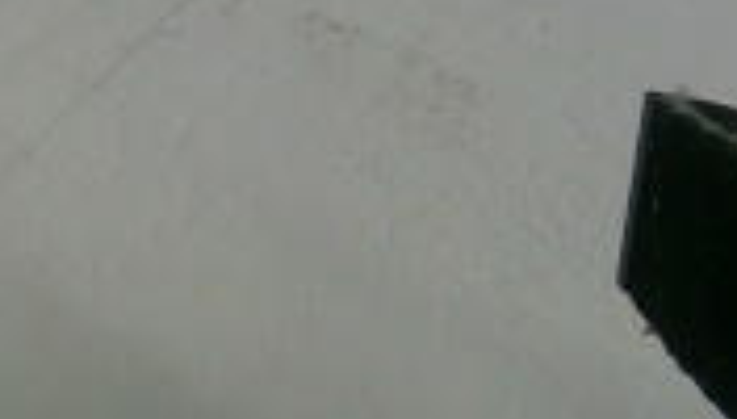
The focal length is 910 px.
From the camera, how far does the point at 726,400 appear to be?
95mm

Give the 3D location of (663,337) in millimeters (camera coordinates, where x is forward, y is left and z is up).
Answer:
(104, -30, -13)

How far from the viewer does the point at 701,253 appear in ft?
0.318

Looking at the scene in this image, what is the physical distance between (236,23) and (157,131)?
0.126 ft

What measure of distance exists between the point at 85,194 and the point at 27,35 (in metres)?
0.051

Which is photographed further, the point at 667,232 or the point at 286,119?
the point at 286,119

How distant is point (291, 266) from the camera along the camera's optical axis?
0.571 ft

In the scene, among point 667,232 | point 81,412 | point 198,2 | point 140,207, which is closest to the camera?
point 667,232

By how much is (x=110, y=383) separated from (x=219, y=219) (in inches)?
1.54

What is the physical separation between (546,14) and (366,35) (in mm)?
45

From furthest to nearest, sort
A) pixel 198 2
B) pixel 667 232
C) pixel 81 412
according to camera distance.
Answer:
pixel 198 2 > pixel 81 412 > pixel 667 232

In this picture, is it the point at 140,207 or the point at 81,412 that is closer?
the point at 81,412

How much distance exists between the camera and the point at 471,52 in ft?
0.706

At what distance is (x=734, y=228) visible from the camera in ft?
0.302

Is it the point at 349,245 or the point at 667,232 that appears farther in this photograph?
the point at 349,245

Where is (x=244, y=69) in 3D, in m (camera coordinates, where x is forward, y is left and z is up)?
(0.203, 0.028, 0.032)

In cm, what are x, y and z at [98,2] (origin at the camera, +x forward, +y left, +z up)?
(21.1, 6.6, 5.0)

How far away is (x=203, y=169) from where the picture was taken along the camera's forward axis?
0.185 m

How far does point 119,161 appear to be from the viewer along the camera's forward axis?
0.602 ft

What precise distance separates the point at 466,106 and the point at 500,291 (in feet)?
0.152

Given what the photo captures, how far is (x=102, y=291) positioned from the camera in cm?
16.6

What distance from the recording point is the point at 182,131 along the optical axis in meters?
0.190
